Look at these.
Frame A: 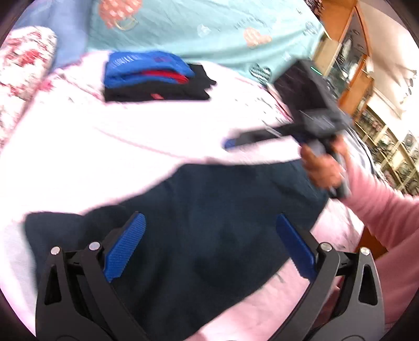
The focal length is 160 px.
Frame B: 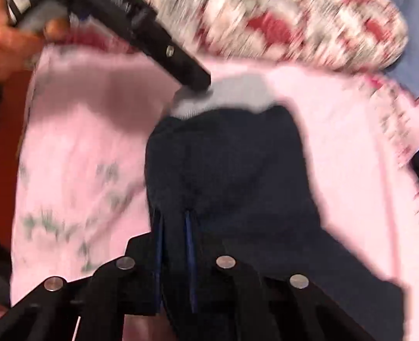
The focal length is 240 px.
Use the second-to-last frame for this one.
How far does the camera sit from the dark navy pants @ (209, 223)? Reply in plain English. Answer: Seen from the camera, the dark navy pants @ (209, 223) lie at a depth of 18.4 centimeters.
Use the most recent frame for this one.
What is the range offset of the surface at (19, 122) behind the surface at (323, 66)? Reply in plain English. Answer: With the surface at (323, 66) set to zero depth, the surface at (19, 122) sits at 67.8 centimeters.
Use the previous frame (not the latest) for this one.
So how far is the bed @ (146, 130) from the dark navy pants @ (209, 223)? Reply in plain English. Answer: The distance separating the bed @ (146, 130) and the dark navy pants @ (209, 223) is roughly 19.3 centimeters.
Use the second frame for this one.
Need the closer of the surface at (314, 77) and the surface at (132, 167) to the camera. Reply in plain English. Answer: Between the surface at (314, 77) and the surface at (132, 167), the one closer to the camera is the surface at (132, 167).
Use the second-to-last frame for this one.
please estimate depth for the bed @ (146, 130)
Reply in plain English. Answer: The camera depth at the bed @ (146, 130) is 27.0 centimeters.
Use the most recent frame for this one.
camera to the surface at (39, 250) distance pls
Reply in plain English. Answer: The surface at (39, 250) is at a depth of 11.7 centimeters.
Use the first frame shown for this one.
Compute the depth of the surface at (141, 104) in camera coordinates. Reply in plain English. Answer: As far as I can tell, the surface at (141, 104) is 30.9 centimeters from the camera.
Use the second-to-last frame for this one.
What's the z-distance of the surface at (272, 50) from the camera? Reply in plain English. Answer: Relative to the camera, the surface at (272, 50) sits at a depth of 64.2 centimeters.
